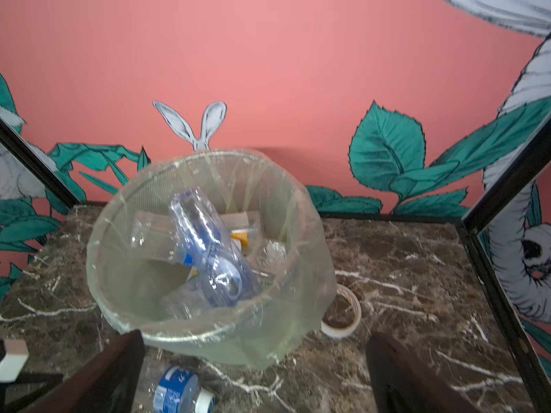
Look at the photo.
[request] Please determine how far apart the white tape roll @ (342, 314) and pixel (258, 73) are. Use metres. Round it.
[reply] 0.47
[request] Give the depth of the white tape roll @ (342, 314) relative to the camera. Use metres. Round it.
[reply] 0.47
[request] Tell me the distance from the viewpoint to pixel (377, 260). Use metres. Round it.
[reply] 0.55
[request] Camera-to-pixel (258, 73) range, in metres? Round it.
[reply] 0.44
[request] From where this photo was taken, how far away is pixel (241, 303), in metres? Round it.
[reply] 0.21
